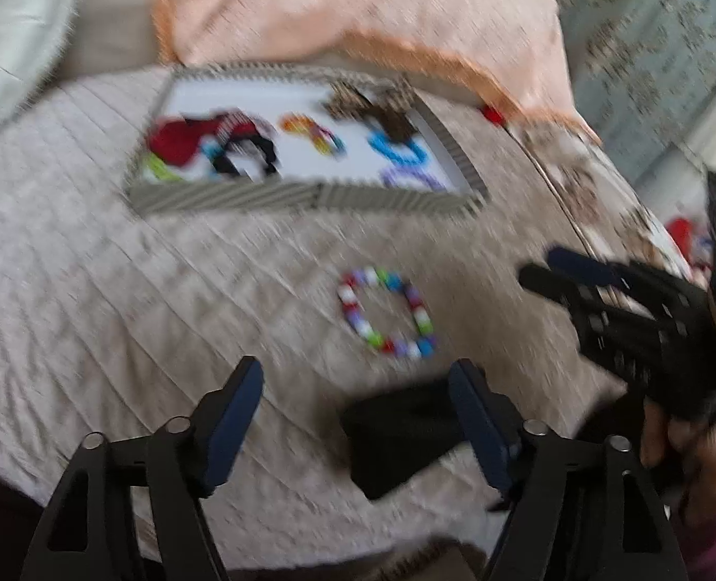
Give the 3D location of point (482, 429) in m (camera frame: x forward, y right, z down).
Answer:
(0.079, 0.035, 0.039)

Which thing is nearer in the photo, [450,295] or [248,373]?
[248,373]

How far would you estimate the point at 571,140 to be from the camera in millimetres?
510

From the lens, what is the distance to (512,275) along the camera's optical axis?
30.0 centimetres

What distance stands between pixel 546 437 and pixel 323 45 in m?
0.542

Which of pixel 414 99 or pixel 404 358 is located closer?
pixel 404 358

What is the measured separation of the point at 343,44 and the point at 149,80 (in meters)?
0.305

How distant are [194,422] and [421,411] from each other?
0.129 meters

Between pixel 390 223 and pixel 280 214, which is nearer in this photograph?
pixel 280 214

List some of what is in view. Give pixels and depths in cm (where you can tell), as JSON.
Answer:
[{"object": "multicoloured bead bracelet", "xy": [418, 309]}, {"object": "striped tray", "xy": [297, 196], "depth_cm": 23.5}]

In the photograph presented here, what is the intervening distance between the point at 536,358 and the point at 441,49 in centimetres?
51.1

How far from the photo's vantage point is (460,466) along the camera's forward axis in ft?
0.637

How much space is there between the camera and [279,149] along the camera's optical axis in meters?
0.285

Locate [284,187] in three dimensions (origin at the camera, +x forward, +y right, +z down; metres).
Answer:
(0.224, -0.054, -0.076)

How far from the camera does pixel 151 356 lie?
0.158 metres

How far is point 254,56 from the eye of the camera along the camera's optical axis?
0.372 meters

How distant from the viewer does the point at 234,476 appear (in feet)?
0.478

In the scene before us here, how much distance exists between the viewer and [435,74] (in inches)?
18.44
